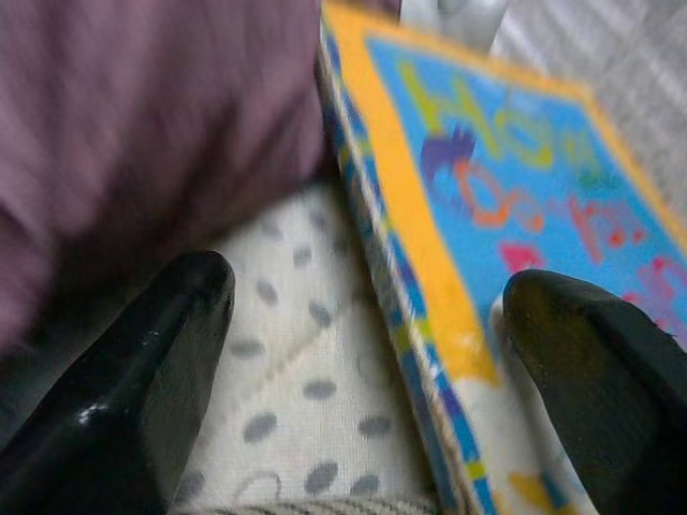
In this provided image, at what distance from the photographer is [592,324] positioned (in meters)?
0.070

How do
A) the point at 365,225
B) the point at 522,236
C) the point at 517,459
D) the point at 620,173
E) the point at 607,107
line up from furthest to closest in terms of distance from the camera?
the point at 607,107 → the point at 620,173 → the point at 522,236 → the point at 365,225 → the point at 517,459

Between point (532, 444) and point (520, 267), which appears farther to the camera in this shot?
point (520, 267)

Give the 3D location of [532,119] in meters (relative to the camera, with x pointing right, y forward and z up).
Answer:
(0.085, 0.196, 0.062)

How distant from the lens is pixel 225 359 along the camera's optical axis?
10.4 cm

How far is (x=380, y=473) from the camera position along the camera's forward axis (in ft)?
0.317

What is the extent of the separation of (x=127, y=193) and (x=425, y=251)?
72 mm

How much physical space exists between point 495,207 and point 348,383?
0.247 ft

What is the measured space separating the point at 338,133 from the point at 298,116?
0.053 ft

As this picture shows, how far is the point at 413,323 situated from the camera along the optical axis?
0.328 feet

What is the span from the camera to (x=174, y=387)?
6.7 cm

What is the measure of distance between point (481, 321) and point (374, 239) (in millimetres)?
34

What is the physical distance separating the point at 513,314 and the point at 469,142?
80 mm

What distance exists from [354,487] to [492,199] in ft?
0.317

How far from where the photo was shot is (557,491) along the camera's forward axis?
8.9 cm

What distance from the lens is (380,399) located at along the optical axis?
0.354 ft

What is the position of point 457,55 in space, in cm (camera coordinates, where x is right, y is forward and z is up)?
(5.0, 19.5, 9.0)

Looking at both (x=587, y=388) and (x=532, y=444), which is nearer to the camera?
(x=587, y=388)

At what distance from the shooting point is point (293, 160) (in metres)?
0.127

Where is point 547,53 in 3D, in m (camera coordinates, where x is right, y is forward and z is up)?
(0.125, 0.267, 0.125)

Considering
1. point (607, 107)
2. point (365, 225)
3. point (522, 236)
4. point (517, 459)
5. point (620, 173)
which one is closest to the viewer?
point (517, 459)

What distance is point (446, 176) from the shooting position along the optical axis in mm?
139

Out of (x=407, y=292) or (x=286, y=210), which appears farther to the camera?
(x=286, y=210)
